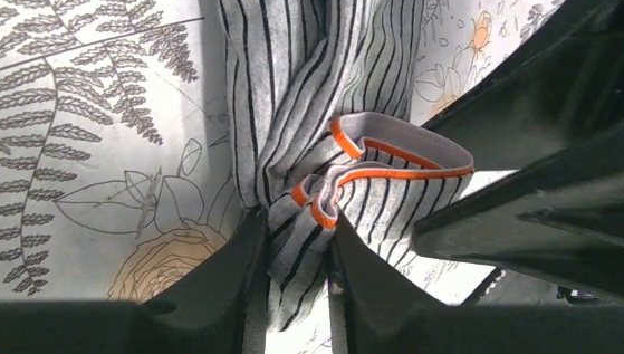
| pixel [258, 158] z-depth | 0.135 m |
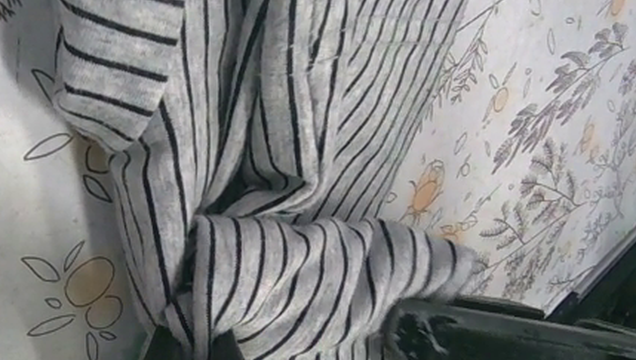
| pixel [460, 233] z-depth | 0.265 m |
